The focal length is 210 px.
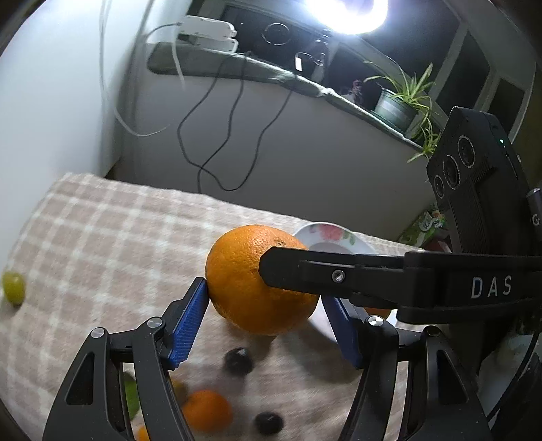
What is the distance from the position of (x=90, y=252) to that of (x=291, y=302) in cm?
20.9

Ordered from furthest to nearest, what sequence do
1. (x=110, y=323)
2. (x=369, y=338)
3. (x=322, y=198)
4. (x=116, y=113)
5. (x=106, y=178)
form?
(x=322, y=198)
(x=106, y=178)
(x=116, y=113)
(x=110, y=323)
(x=369, y=338)

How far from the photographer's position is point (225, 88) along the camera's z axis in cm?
39.5

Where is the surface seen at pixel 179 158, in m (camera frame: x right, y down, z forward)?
(-0.237, -0.161, 0.497)

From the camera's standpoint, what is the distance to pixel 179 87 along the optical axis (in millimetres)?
377

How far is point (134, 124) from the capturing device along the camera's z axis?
42.1cm

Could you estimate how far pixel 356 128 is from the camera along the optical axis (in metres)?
0.516

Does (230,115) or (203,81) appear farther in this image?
(230,115)

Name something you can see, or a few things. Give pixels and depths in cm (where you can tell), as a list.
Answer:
- white flowered plate (325, 234): 29.0 cm
- green grape-like fruit (13, 287)
- checked cloth (99, 244): 17.1 cm
- large orange (253, 282): 10.0 cm
- potted plant (397, 104): 51.7 cm
- small mandarin (205, 410)

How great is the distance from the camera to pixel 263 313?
0.321 ft

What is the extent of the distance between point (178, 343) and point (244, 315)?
0.041 meters

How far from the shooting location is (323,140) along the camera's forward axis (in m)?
0.534

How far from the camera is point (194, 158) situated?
1.647ft

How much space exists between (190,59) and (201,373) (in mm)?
538

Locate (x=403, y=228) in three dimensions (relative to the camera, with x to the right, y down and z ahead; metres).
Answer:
(0.642, 0.034, 0.880)

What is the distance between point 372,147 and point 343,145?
0.333 ft

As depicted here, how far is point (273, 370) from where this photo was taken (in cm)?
16.0

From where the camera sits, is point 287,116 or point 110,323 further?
point 287,116
